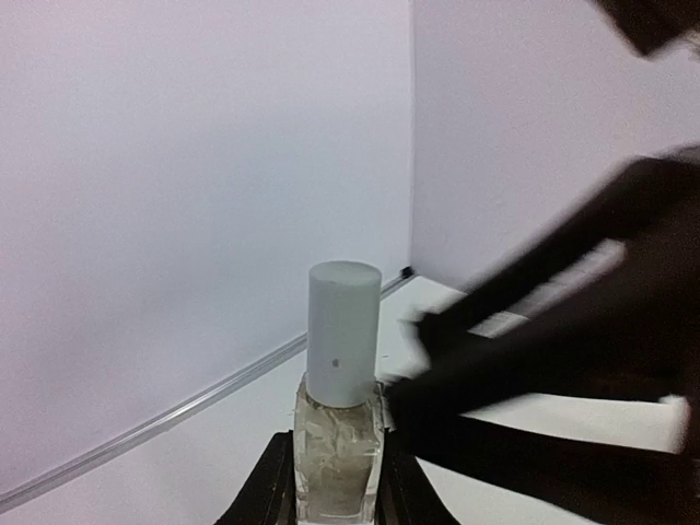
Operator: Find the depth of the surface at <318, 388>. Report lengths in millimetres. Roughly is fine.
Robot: About 84 millimeters from the camera.
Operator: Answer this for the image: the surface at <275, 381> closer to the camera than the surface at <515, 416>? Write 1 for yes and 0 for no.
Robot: 0
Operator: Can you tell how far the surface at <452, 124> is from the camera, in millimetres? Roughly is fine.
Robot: I'd estimate 698 millimeters.
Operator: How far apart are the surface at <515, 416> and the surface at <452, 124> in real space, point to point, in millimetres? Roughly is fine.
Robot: Just about 551 millimeters.
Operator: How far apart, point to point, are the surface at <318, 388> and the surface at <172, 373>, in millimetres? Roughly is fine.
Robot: 535 millimeters
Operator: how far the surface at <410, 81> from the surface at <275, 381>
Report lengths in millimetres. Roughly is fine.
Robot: Around 647 millimeters.
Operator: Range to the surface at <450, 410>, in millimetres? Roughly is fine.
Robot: The depth is 66 millimeters.
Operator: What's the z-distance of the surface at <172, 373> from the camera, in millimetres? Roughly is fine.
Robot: I'd estimate 525 millimeters.
